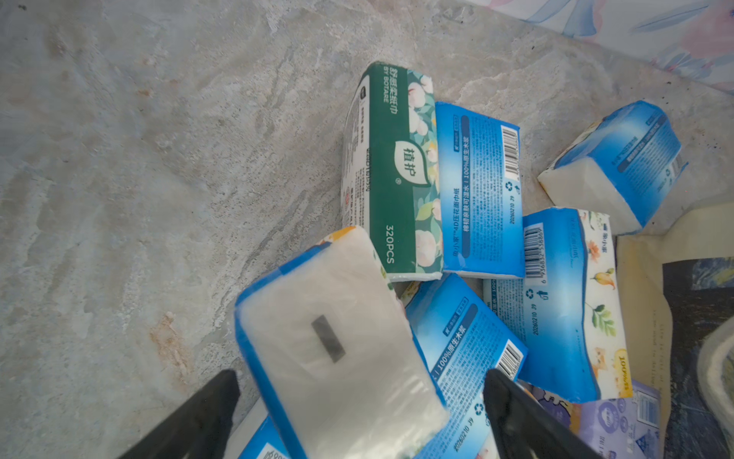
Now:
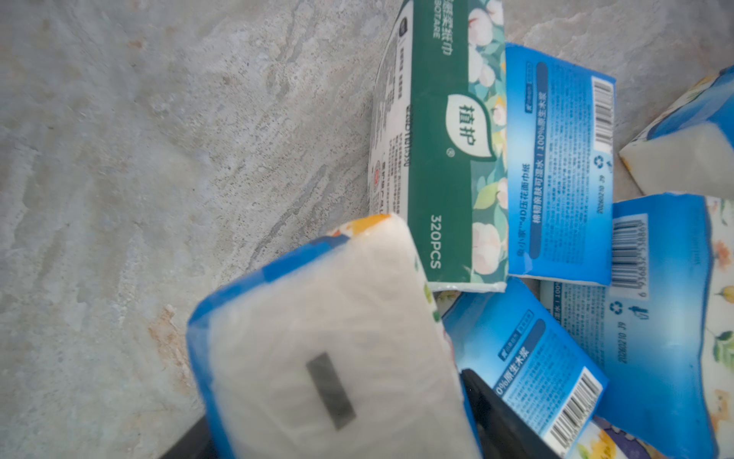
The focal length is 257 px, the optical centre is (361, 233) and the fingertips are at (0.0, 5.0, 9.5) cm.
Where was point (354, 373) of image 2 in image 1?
[341, 326]
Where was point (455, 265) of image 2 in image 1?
[404, 260]
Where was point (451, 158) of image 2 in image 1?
[399, 185]
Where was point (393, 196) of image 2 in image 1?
[359, 212]
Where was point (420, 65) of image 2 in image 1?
[375, 120]
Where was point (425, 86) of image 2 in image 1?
[379, 135]
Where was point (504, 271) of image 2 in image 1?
[440, 264]
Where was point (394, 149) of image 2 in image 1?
[359, 179]
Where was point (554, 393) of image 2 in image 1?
[486, 359]
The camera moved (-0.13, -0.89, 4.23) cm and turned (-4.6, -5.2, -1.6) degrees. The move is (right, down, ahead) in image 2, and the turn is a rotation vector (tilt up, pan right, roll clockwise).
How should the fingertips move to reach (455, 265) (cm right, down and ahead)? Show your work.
Match in image 1: (404, 260)
Lens distortion: small
With the camera's turn undone = (404, 260) rotated by (4.6, 5.2, 1.6) degrees = (428, 241)
Parallax in x = 428 − 455 = -27 px
Pixels from centre = 428 − 361 = 67 px
Depth = (focal length × move right − pixels from centre × move ahead) / parallax = (257 × (-0.13) − 67 × 4.23) / (-27) = (-33.41 − 283.41) / (-27) = -316.82 / (-27) = 11.7 cm
Right of the camera = (x − centre x) × depth / focal length = (455 − 361) × 11.7 / 257 = 4.3 cm
Down from the camera = (y − centre y) × depth / focal length = (265 − 233) × 11.7 / 257 = 1.5 cm
From the fingertips = (right, down, depth) − fingertips = (4.3, 1.5, 11.7) − (0.0, 5.0, 9.5) = (4.3, -3.5, 2.2) cm
Would the fingertips close on that exact spot? no
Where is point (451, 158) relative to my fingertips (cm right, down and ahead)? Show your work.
Match in image 1: (399, 185)
Lens distortion: small
With the camera's turn undone = (399, 185) rotated by (4.6, 5.2, 1.6) degrees = (426, 164)
Parallax in x = 426 − 451 = -25 px
Pixels from centre = 426 − 361 = 65 px
Depth = (focal length × move right − pixels from centre × move ahead) / parallax = (257 × (-0.13) − 65 × 4.23) / (-25) = (-33.41 − 274.95) / (-25) = -308.36 / (-25) = 12.3 cm
Right of the camera ≈ 4.3 cm
Down from the camera ≈ -3.4 cm
From the fingertips = (right, down, depth) − fingertips = (4.3, -3.4, 12.3) − (0.0, 5.0, 9.5) = (4.3, -8.4, 2.8) cm
Would the fingertips close on that exact spot? no
